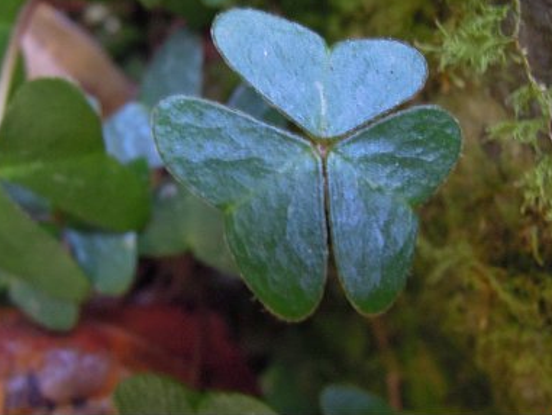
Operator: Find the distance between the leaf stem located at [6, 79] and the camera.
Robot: 14.2 cm
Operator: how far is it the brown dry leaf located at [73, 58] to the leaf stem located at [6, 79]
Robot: 2.5 cm
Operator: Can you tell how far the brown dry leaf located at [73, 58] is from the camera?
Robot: 16.6 cm
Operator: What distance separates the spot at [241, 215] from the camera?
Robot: 10.8 cm
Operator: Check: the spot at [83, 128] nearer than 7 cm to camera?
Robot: no
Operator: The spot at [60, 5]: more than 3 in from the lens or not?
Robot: yes
